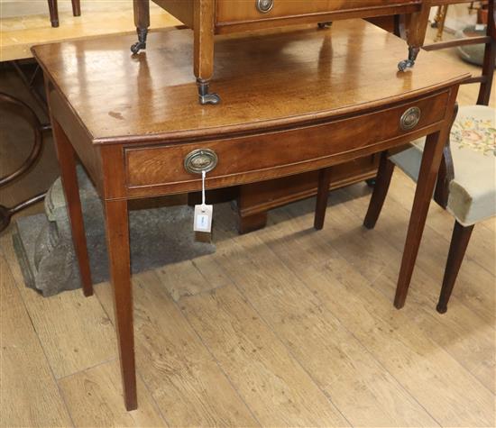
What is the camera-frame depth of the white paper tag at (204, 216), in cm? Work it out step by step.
Edge pixels: (203, 204), (202, 232)
Real span across the view ≈ 5.8 cm
Span in pixels = √((203 − 202)² + (232 − 204)²) = 28 px
Focal length ≈ 620 px
Depth = focal length × real span ÷ span in pixels = 620 × 5.8 ÷ 28 = 128.4 cm
